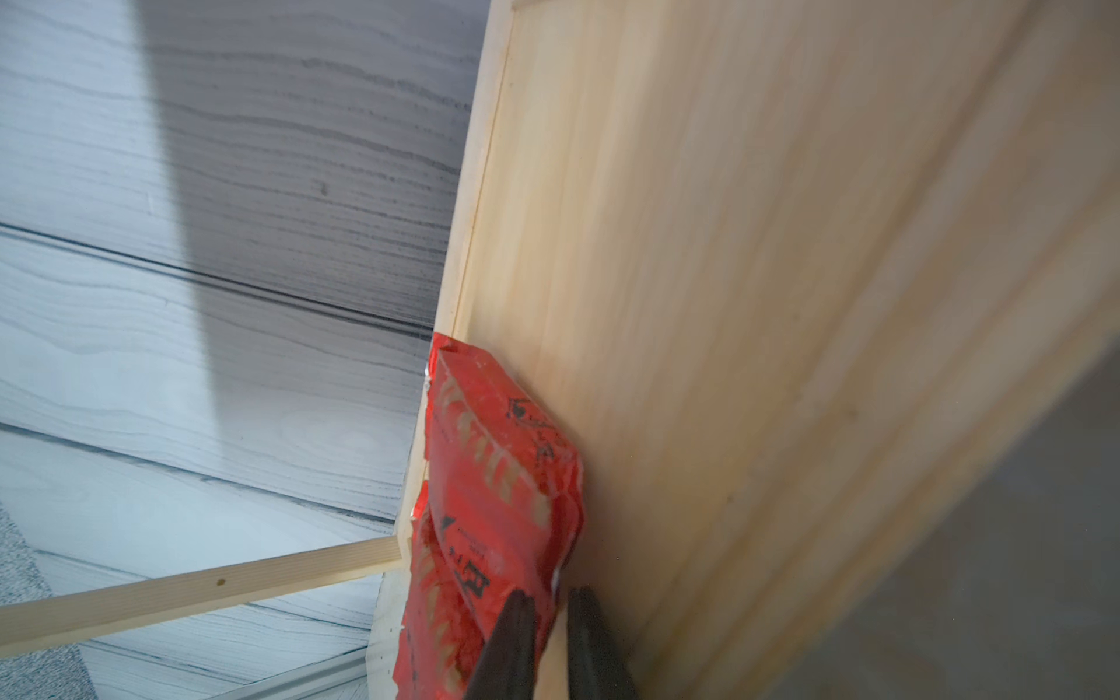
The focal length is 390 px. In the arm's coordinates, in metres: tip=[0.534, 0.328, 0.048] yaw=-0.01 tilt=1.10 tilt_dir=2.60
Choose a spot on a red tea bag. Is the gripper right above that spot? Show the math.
Red tea bag: pixel (503, 473)
Spot straight below the gripper: (580, 588)
Error right in the image: about -0.003 m
Error up in the image: about 0.028 m
Image right, in the arm's axes = (cos(yaw), sin(yaw)) = (cos(-0.01), sin(-0.01)) = (1.000, -0.010)
Image up, in the arm's axes = (-sin(yaw), cos(yaw)) = (0.010, 1.000)
Move = error right * image right + error up * image up = -0.003 * (1.000, -0.010) + 0.028 * (0.010, 1.000) = (-0.003, 0.028) m
Target = tip + move = (0.534, 0.328) + (-0.003, 0.028) = (0.531, 0.356) m
Distance to move = sqrt((-0.003)^2 + 0.028^2) = 0.028 m
Lined up (within 0.02 m)? 0.028 >= 0.02, so no
